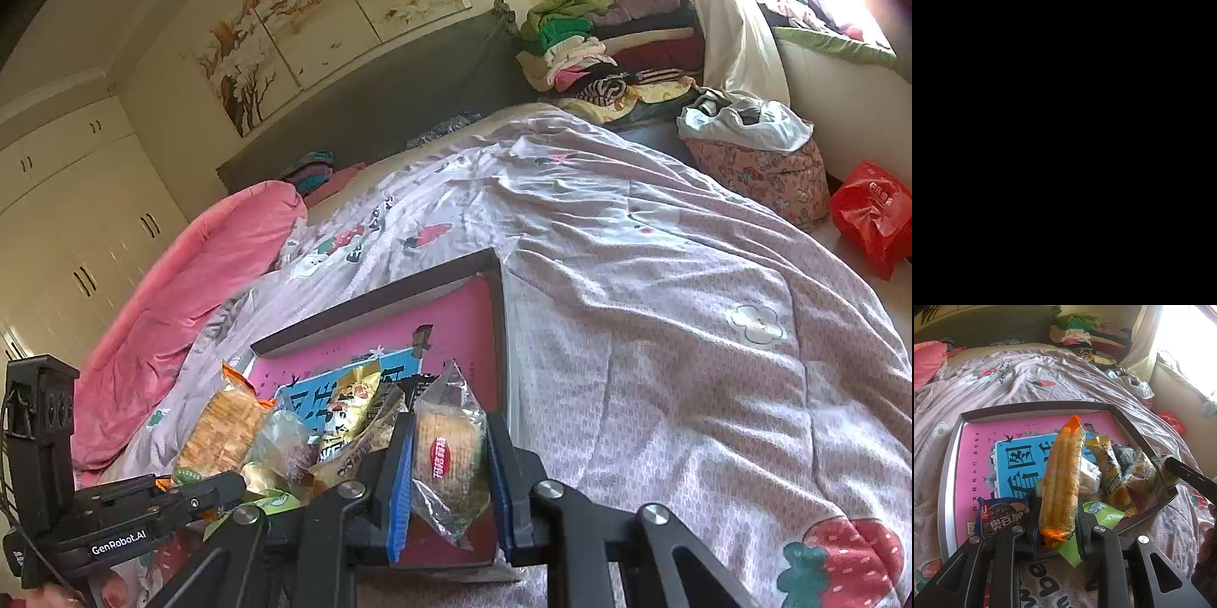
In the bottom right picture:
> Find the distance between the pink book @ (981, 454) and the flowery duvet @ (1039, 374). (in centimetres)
Approximately 37.7 centimetres.
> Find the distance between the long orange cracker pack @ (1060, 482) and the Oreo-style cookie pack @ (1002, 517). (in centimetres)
Approximately 7.0 centimetres.
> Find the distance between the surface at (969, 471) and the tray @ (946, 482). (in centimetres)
Approximately 3.9 centimetres.
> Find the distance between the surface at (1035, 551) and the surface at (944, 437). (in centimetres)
Approximately 23.3 centimetres.
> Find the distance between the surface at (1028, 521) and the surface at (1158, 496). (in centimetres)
Approximately 17.3 centimetres.
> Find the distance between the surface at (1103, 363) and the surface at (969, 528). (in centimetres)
Approximately 172.4 centimetres.
